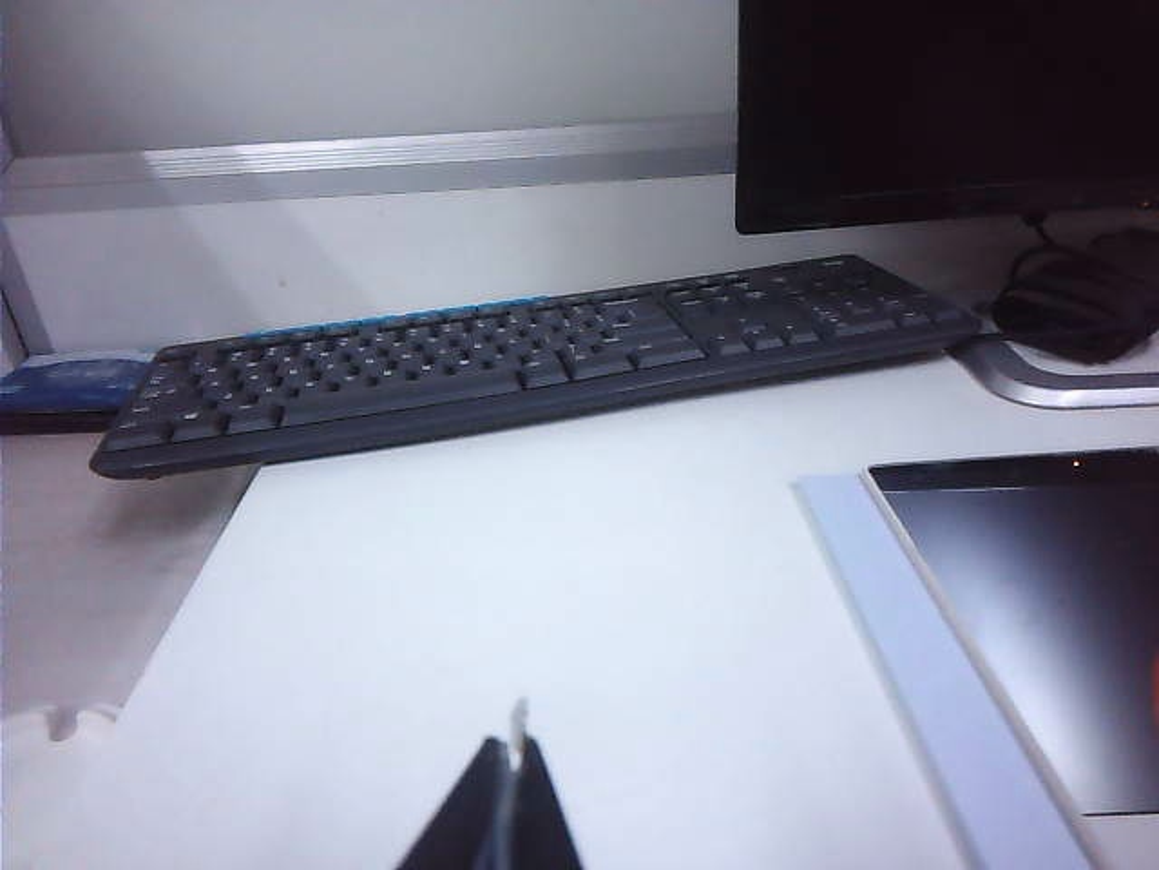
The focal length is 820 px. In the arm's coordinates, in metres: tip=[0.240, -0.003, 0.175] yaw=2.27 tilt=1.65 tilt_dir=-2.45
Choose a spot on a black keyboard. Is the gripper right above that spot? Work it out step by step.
Black keyboard: pixel (545, 354)
Spot straight below the gripper: below the image
Gap right in the image ≈ -0.021 m
Gap up in the image ≈ 0.331 m
Image right, in the arm's axes = (cos(yaw), sin(yaw)) = (cos(2.27), sin(2.27)) = (-0.644, 0.765)
Image up, in the arm's axes = (-sin(yaw), cos(yaw)) = (-0.765, -0.644)
Move = gap right * image right + gap up * image up = -0.021 * (-0.644, 0.765) + 0.331 * (-0.765, -0.644) = (-0.240, -0.229) m
New position = tip + move = (0.240, -0.003) + (-0.240, -0.229) = (0.000, -0.232) m
Distance to move = sqrt((-0.240)^2 + (-0.229)^2) = 0.332 m
Lined up (within 0.02 m)? 0.332 >= 0.02, so no
